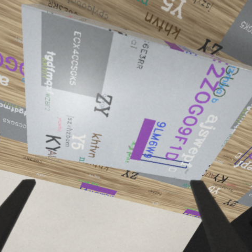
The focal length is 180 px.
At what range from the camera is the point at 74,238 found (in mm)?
402

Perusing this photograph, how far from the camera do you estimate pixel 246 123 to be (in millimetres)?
239

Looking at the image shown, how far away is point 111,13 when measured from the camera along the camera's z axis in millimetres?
171

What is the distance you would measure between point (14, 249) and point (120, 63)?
0.499 metres

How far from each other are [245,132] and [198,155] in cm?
8.3

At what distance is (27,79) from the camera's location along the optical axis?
0.555ft

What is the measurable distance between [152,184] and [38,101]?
21.5 centimetres

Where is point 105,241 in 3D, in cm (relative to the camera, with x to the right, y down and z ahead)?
(-4.5, 25.8, 41.2)

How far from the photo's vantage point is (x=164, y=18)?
17.3 cm

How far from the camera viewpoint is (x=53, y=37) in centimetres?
15.0

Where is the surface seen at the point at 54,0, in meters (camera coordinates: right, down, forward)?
(-0.063, -0.111, 0.165)

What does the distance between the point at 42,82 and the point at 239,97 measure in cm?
19.0

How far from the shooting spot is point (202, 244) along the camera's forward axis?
2.055 m

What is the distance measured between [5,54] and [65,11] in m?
0.078

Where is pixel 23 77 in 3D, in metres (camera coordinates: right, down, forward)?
(-0.113, -0.053, 0.203)

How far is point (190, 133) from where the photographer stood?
20.5 centimetres

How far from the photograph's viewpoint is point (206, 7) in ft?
0.553
